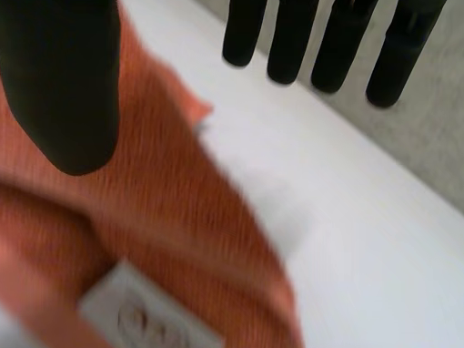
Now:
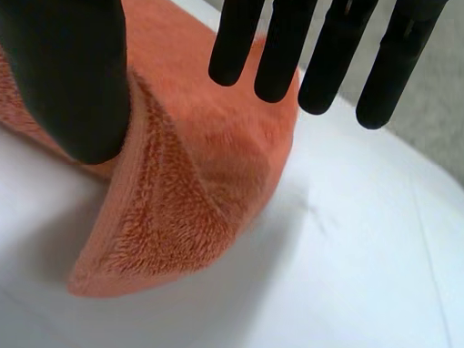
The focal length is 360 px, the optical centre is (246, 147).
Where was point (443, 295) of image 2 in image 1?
out of view
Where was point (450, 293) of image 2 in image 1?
out of view
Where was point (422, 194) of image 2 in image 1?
out of view
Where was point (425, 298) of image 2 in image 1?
out of view
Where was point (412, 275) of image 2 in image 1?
out of view
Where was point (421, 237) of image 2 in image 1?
out of view
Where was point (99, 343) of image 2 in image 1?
out of view
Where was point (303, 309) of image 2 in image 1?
out of view
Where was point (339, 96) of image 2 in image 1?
out of view
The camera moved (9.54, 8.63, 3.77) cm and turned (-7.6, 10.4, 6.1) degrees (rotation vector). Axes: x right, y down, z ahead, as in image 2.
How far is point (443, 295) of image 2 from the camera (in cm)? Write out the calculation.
Match in image 1: out of view, so can't triangulate
Estimated depth ≈ 24.9 cm
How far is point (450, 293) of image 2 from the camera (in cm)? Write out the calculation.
Match in image 1: out of view, so can't triangulate
Estimated depth ≈ 25.7 cm
